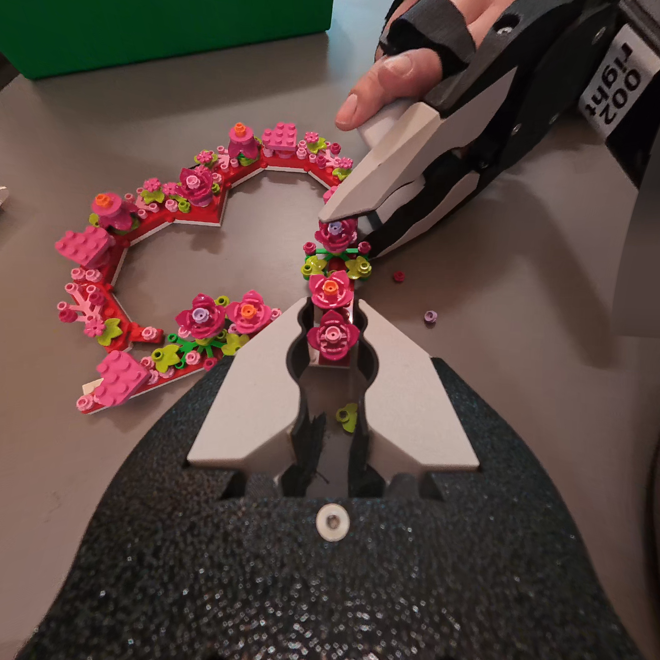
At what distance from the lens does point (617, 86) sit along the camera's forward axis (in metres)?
0.136

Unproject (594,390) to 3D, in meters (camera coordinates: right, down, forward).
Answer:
(0.161, 0.037, 0.168)

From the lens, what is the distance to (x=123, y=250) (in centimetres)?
17.6

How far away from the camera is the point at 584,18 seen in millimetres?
112

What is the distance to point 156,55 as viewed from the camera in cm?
23.6

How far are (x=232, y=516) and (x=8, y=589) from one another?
0.532 feet

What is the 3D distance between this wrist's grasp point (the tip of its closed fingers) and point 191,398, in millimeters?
90

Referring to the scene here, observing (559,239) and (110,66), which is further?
(110,66)

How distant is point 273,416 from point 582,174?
311 mm

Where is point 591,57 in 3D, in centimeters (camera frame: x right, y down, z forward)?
(12.8, -13.3, 13.5)

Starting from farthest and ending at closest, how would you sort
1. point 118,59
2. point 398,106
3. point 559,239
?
point 118,59 > point 559,239 > point 398,106

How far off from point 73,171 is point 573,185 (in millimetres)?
381

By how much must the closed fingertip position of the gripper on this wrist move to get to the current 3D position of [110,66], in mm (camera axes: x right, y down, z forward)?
(-185, -207, 82)

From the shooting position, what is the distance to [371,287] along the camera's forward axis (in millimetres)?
182

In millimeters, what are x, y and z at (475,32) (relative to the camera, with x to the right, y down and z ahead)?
(65, -133, 124)

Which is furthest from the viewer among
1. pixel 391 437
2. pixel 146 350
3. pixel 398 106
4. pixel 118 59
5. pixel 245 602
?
pixel 118 59

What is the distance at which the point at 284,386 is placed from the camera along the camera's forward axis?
83 mm

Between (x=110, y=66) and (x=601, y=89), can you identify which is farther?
(x=110, y=66)

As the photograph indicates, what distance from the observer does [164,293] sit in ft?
0.561

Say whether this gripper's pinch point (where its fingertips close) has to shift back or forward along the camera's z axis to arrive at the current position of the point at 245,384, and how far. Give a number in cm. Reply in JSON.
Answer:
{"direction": "back", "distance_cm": 6.9}

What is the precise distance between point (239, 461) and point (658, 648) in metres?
0.219

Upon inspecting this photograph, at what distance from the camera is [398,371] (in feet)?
0.291

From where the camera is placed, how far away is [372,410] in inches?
2.98

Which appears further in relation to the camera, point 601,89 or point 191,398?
point 601,89

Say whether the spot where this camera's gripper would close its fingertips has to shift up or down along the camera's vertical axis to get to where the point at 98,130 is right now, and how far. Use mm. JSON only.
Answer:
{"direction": "up", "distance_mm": 137}

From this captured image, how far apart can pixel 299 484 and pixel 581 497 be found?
0.150 m

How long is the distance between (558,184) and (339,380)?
0.240 meters
